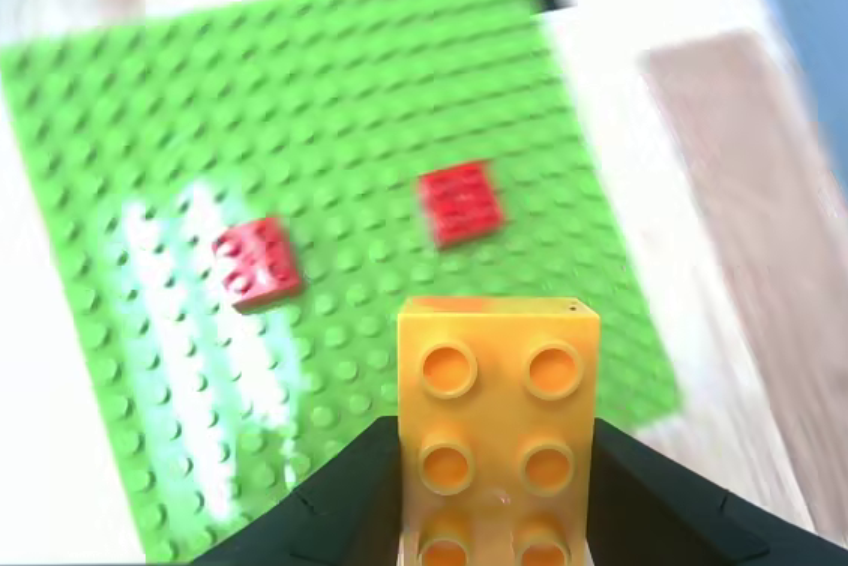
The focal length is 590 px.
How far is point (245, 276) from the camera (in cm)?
24.9
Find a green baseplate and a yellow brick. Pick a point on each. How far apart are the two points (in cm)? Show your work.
Green baseplate: pixel (302, 108), depth: about 28.4 cm
Yellow brick: pixel (496, 371), depth: about 9.5 cm
Gap in the image plane: about 13.9 cm
Depth gap = 28.4 - 9.5 = 18.9 cm
Distance = sqrt(gap in the image plane^2 + depth gap^2) = sqrt(13.9^2 + 18.9^2) = 23.5 cm
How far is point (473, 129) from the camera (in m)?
0.29
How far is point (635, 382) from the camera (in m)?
0.30
